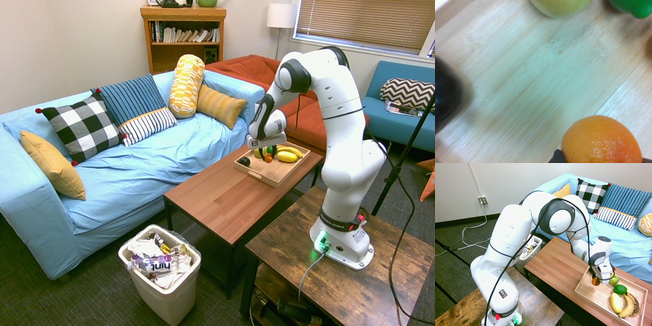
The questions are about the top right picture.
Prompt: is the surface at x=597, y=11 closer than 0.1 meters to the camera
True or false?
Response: false

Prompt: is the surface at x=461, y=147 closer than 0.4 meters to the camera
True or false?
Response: true

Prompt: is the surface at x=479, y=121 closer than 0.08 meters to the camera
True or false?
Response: false

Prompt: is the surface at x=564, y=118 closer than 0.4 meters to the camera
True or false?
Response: true

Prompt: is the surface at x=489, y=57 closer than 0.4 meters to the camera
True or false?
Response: true

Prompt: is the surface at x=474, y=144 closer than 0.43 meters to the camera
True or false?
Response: true

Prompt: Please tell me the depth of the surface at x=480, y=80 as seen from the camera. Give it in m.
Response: approximately 0.199 meters

